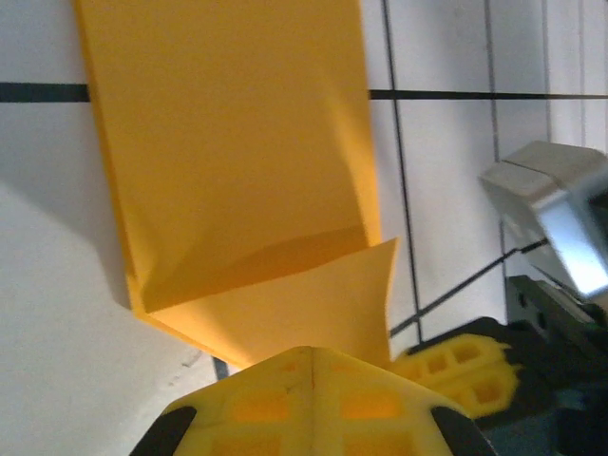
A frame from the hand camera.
- depth from camera for the surface at (413,376)
Tell me briefly.
- 146 mm from the camera.
- Find which of the surface at (552,150) and the surface at (149,134) lies farther from the camera. Answer in a sentence.
- The surface at (552,150) sits farther back.
- I want to know how far the surface at (607,136) is from the camera. Answer in a sentence.
- The surface at (607,136) sits about 403 mm away.
- Need depth of the surface at (87,247) from the camera. Tell me briefly.
- Around 86 mm.
- From where this photo was taken, how far away is the surface at (537,110)? Tell me briefly.
- Estimated at 272 mm.
